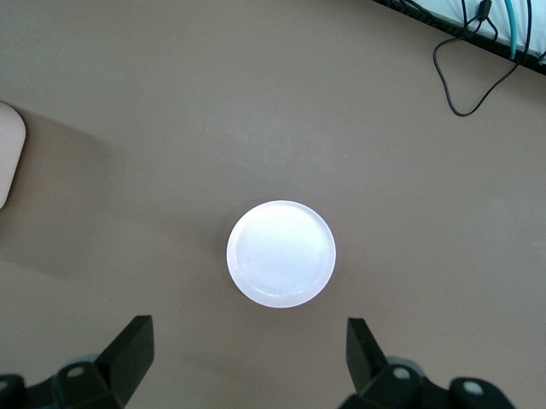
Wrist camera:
Operator: Does the plate at (281, 246) measure wider than 11 inches across? True or false?
Robot: false
Operator: Quick one: depth of the plate at (281, 246) in inches?
Robot: 22.4 inches
